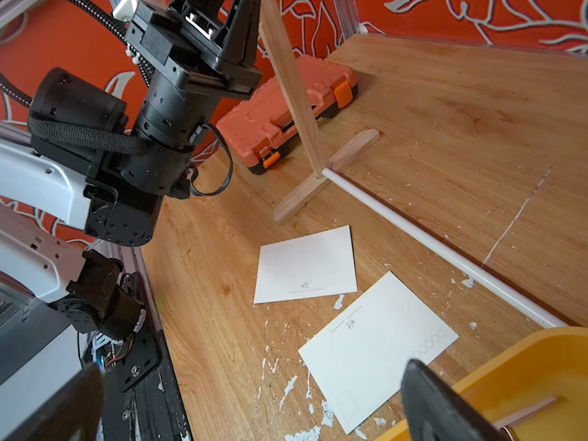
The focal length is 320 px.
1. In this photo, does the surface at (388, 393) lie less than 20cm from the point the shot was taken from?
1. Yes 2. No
2
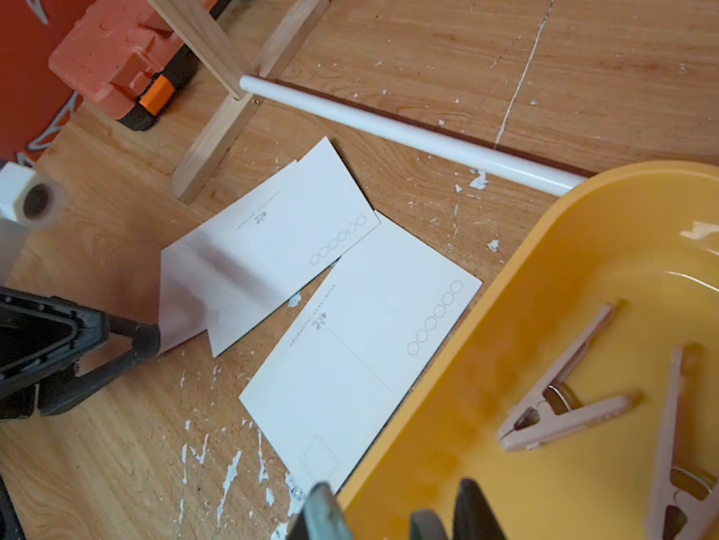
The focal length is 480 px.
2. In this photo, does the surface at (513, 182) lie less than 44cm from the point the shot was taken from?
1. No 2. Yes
2
